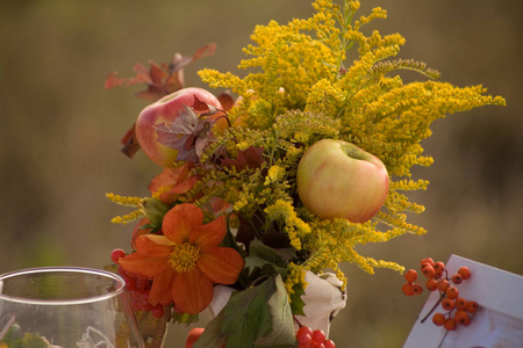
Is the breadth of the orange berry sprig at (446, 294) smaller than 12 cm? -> Yes
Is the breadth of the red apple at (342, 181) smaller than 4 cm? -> No
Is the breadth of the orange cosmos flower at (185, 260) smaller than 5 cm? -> No
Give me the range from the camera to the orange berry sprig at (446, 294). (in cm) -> 69.9
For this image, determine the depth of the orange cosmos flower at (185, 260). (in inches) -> 26.8
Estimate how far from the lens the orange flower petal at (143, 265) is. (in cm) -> 67.6
